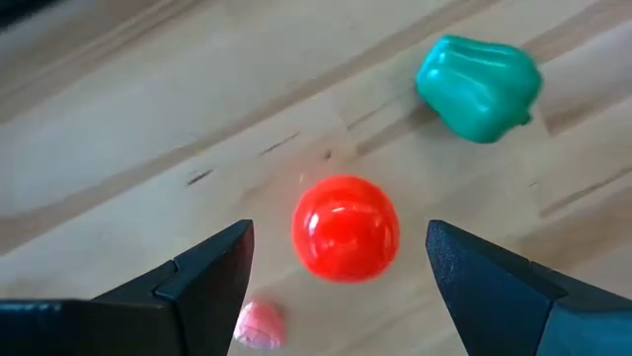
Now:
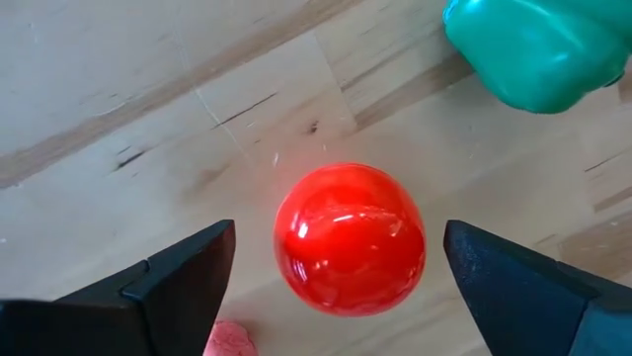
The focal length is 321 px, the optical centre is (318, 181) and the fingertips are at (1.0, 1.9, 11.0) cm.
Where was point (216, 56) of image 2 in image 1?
[261, 107]
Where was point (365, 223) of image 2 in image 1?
[355, 214]
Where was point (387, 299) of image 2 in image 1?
[372, 271]
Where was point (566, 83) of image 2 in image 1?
[490, 124]
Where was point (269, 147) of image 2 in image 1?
[296, 170]
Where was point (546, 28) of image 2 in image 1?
[474, 89]
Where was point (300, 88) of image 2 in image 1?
[319, 128]
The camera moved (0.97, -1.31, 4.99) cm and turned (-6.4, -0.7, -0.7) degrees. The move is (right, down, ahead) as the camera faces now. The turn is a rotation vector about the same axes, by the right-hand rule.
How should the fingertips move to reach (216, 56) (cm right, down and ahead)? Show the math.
In image 1: (261, 107)
Lens distortion: small
Corrected for the turn = (261, 107) rotated by (6.4, 0.7, 0.7) degrees = (264, 68)
Shift in x = 264 - 216 = 48 px
Pixels from centre = 264 - 318 = -54 px
Depth = (focal length * move right - pixels from centre * move ahead) / shift = (321 * 0.97 - (-54) * 4.99) / 48 = (311.37 - (-269.46)) / 48 = 580.83 / 48 = 12.1 cm
Right of the camera = (x - centre x) * depth / focal length = (216 - 318) * 12.1 / 321 = -3.8 cm
Down from the camera = (y - centre y) * depth / focal length = (56 - 181) * 12.1 / 321 = -4.7 cm
Offset = (right, down, depth) - fingertips = (-3.8, -4.7, 12.1) - (1.0, 1.9, 11.0) = (-4.8, -6.6, 1.1) cm
Would the fingertips close on that exact spot? no
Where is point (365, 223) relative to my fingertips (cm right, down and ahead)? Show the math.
In image 1: (355, 214)
Lens distortion: small
Corrected for the turn = (355, 214) rotated by (6.4, 0.7, 0.7) degrees = (359, 179)
Shift in y = 179 - 223 = -44 px
Pixels from centre = 179 - 181 = -2 px
Depth = (focal length * move down - pixels from centre * move ahead) / shift = (321 * (-1.31) - (-2) * 4.99) / (-44) = (-420.51 - (-9.98)) / (-44) = -410.53 / (-44) = 9.3 cm
Right of the camera = (x - centre x) * depth / focal length = (365 - 318) * 9.3 / 321 = 1.4 cm
Down from the camera = (y - centre y) * depth / focal length = (223 - 181) * 9.3 / 321 = 1.2 cm
Offset = (right, down, depth) - fingertips = (1.4, 1.2, 9.3) - (1.0, 1.9, 11.0) = (0.4, -0.7, -1.7) cm
Would the fingertips close on that exact spot? maybe
